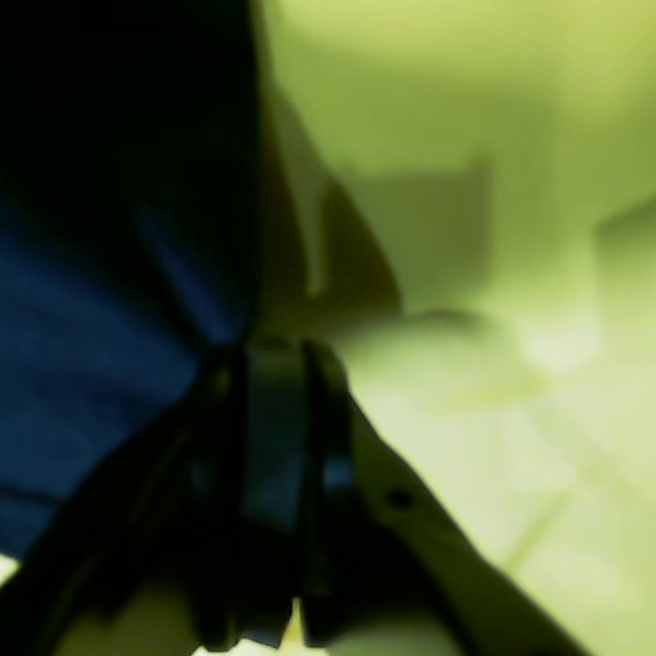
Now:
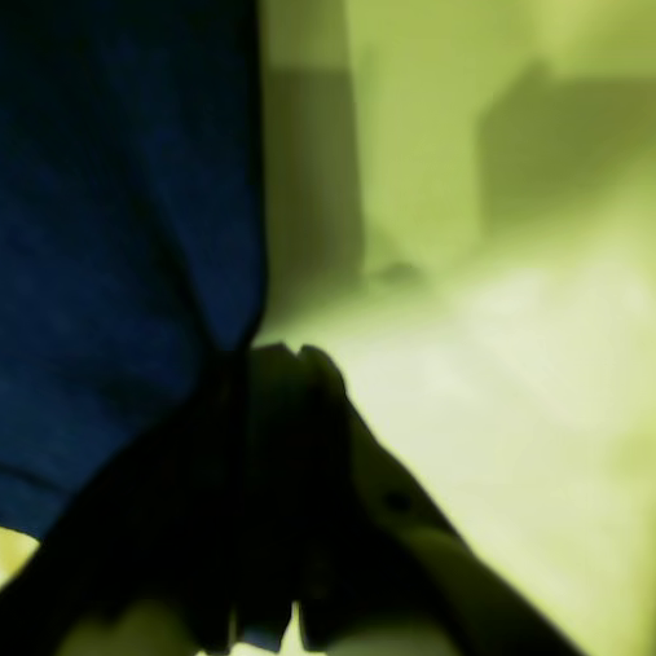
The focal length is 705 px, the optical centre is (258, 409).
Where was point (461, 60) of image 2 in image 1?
out of view
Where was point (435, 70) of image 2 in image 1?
out of view
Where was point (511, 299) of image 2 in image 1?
out of view
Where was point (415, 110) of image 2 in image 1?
out of view
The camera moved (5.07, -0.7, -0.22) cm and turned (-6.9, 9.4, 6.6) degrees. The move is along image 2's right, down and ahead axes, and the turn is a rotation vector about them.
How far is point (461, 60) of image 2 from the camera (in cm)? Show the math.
Same point in image 1: out of view, so can't triangulate
Estimated depth ≈ 16.0 cm
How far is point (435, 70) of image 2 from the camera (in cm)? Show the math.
Same point in image 1: out of view, so can't triangulate
Estimated depth ≈ 16.2 cm
